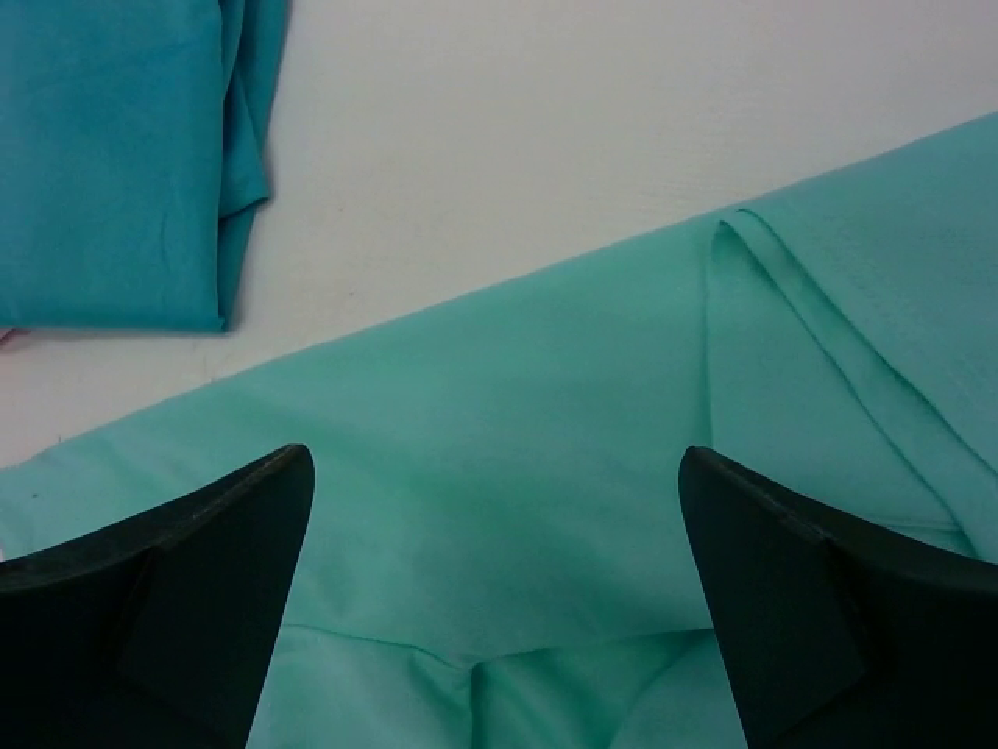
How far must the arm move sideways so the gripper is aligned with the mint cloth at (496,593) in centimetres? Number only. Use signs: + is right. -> +0.3
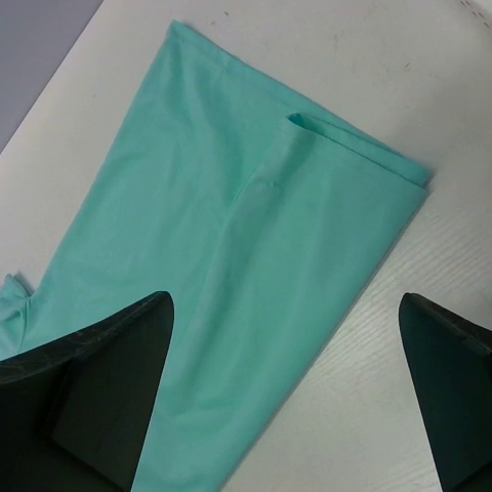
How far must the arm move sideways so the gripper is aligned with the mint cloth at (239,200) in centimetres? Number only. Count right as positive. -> -3.6
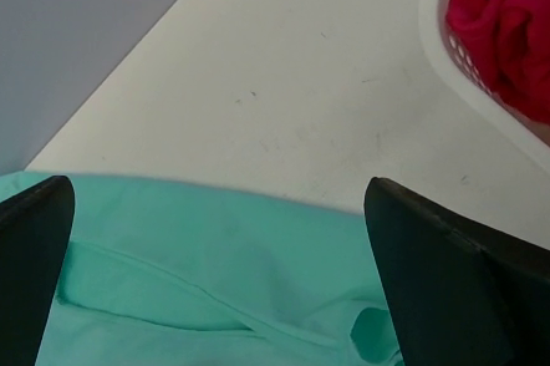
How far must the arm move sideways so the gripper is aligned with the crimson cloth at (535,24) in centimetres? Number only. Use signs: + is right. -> +16.2
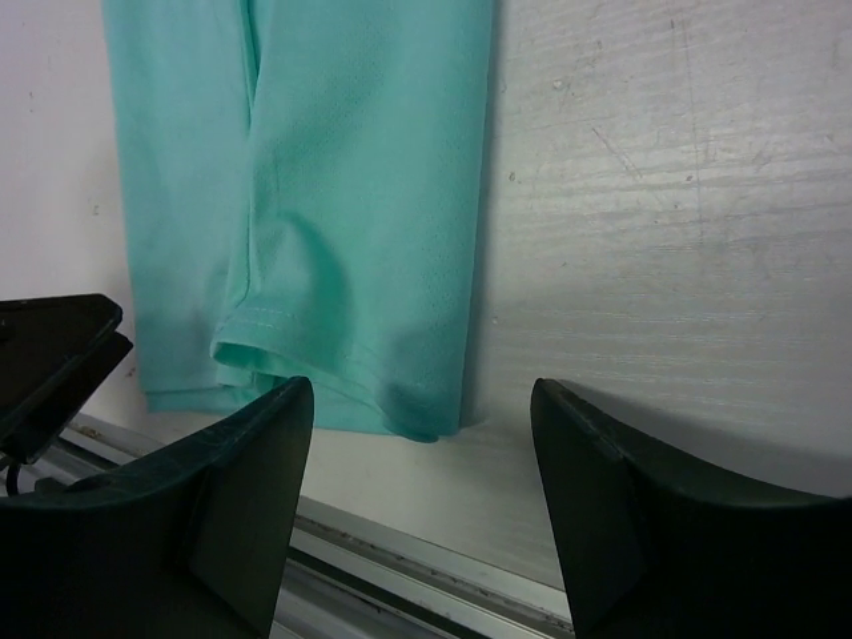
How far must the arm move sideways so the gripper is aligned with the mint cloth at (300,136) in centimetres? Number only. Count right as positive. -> -4.4
